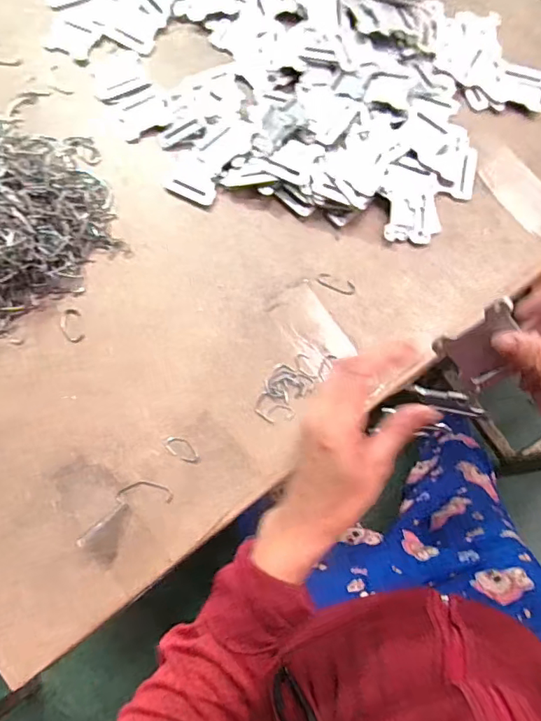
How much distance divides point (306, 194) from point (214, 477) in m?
0.276

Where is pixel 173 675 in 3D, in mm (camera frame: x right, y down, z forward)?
(-60, 200, 317)

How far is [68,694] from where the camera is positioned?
1.127 meters

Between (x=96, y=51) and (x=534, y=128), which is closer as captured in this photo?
(x=534, y=128)

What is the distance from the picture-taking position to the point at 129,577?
444 millimetres

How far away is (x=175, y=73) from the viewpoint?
21.34 inches

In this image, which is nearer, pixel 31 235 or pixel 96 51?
pixel 31 235

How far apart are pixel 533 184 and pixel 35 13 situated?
0.547 metres

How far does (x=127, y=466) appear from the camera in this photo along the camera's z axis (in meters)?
0.465

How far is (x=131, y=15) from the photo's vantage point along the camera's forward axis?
22.07 inches

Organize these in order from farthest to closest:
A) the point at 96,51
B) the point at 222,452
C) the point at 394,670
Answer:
the point at 96,51 → the point at 222,452 → the point at 394,670

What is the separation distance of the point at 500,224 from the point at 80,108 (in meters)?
0.438

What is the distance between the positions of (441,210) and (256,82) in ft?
0.752

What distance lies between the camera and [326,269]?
0.490 meters

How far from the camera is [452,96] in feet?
1.669

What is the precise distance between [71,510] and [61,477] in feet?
0.102

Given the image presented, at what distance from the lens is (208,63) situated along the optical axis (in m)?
0.543

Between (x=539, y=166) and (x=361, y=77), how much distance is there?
7.81 inches

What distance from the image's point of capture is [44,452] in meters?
0.475

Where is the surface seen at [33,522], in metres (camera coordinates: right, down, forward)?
(-0.207, 0.144, 0.458)

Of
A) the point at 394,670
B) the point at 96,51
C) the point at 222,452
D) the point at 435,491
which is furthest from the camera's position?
the point at 435,491

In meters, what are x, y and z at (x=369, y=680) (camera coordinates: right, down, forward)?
(0.073, 0.233, 0.354)
